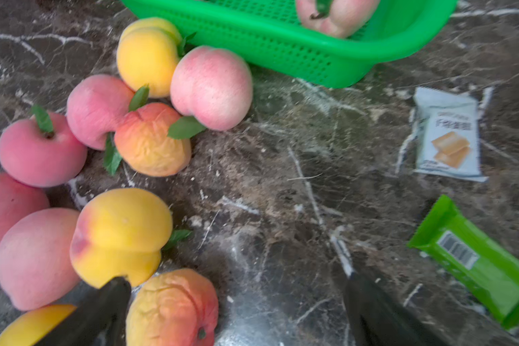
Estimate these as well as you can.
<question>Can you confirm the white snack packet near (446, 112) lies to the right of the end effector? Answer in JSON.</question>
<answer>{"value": true}</answer>
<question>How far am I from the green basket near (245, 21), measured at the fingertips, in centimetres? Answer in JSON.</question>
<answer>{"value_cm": 17.6}</answer>
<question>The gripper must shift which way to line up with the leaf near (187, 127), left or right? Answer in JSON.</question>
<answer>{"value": "left"}</answer>
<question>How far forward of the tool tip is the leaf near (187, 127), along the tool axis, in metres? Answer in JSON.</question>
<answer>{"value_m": 0.146}</answer>
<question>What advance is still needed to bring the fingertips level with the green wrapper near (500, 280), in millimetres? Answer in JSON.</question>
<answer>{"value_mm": 55}</answer>
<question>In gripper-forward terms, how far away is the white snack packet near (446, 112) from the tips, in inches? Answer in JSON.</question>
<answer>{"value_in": 5.9}</answer>
